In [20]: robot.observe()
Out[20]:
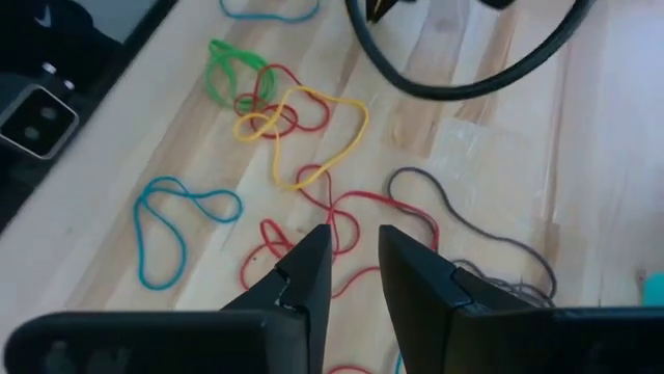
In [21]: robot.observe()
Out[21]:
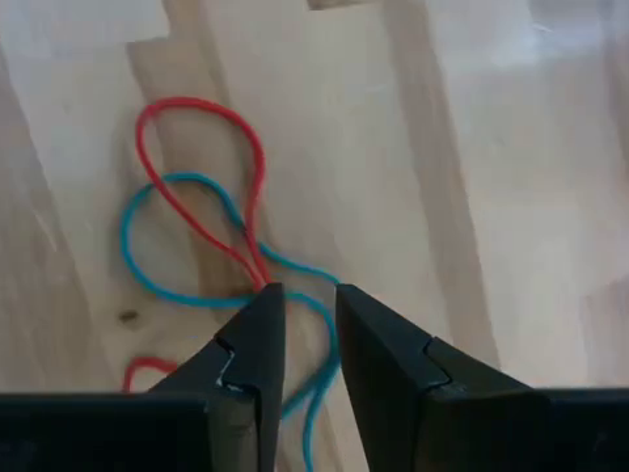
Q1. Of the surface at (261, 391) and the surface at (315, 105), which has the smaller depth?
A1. surface at (261, 391)

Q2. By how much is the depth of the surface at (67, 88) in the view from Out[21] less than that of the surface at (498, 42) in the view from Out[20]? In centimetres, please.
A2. 21.4

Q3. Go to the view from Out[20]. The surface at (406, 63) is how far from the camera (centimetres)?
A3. 31.1

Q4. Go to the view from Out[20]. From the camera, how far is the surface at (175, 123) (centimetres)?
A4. 28.0

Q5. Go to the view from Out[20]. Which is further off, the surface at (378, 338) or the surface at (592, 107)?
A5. surface at (592, 107)

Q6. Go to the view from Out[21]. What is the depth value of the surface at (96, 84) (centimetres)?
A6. 11.2

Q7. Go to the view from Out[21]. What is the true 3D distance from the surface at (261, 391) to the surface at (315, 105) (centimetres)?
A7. 9.9

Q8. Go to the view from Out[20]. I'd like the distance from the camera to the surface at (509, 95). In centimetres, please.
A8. 30.2

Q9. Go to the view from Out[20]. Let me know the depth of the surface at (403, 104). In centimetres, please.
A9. 29.5

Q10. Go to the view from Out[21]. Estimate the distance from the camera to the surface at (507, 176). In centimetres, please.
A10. 16.6

